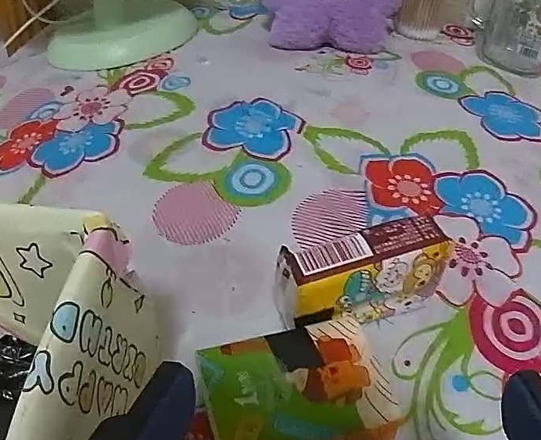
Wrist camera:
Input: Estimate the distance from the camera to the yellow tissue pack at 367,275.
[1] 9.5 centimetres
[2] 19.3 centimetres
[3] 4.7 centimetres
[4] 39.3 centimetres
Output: [2] 19.3 centimetres
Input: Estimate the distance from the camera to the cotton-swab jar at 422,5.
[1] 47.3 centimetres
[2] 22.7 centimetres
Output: [1] 47.3 centimetres
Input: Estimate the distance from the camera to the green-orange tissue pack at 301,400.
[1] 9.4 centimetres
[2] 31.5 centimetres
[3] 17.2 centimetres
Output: [3] 17.2 centimetres
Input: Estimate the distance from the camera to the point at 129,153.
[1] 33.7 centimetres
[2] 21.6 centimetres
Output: [1] 33.7 centimetres
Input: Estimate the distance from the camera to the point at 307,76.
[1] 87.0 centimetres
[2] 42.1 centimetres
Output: [2] 42.1 centimetres
